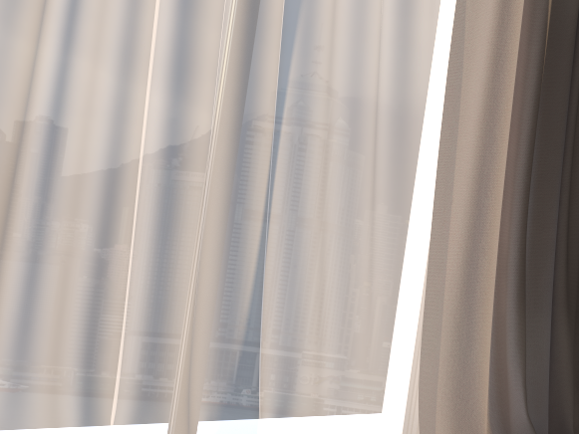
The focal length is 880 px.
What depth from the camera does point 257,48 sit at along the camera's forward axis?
7.94 feet

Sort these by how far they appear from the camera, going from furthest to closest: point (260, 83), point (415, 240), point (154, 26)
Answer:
point (415, 240) → point (260, 83) → point (154, 26)

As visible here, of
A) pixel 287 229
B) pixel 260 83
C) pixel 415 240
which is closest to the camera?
pixel 260 83

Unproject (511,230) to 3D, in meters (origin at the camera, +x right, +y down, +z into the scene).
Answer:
(0.71, 0.05, 2.77)

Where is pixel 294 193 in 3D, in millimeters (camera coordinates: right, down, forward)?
(16, -69, 2569)

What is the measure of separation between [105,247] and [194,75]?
0.50 meters

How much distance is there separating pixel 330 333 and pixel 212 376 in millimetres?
375

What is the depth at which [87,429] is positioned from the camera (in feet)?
7.83

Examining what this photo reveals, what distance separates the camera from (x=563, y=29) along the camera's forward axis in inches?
111

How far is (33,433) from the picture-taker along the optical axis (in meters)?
2.33

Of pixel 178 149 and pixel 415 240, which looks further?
pixel 415 240

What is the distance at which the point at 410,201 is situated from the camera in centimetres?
273

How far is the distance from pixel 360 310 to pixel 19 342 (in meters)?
0.96

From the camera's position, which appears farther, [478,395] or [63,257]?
[478,395]

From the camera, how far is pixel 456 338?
2.83 metres

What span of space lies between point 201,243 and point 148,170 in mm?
249

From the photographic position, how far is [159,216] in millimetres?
2423

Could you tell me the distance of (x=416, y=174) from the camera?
272 centimetres

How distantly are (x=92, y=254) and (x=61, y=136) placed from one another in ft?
1.03

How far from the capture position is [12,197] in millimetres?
2255

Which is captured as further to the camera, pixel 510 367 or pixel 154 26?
pixel 510 367

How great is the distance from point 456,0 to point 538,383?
1.28m

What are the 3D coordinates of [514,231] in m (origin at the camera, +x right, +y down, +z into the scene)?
(0.72, 0.05, 2.76)
